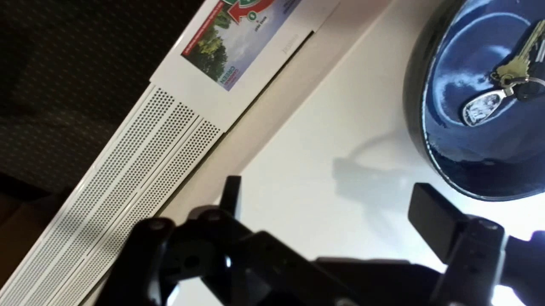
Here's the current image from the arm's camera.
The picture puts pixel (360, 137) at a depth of 29.2 cm.
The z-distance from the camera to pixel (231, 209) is 12.5 cm.
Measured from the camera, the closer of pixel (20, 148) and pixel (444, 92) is pixel (444, 92).
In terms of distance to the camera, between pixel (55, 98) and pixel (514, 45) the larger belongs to pixel (55, 98).
